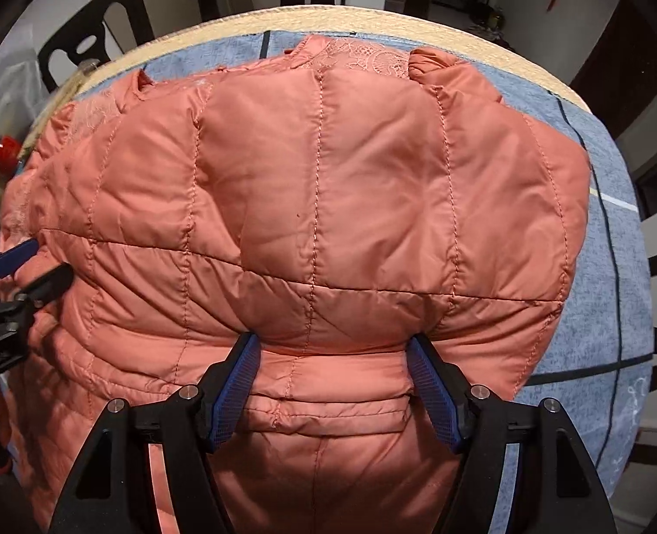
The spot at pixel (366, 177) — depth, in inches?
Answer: 3.7
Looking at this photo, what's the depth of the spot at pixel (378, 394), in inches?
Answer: 3.8
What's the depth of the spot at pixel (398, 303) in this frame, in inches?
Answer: 3.8
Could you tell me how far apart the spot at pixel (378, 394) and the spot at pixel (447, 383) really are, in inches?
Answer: 1.3
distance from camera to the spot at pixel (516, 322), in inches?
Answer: 3.7
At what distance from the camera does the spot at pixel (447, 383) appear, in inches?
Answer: 2.9
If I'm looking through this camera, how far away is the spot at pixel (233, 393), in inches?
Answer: 3.1
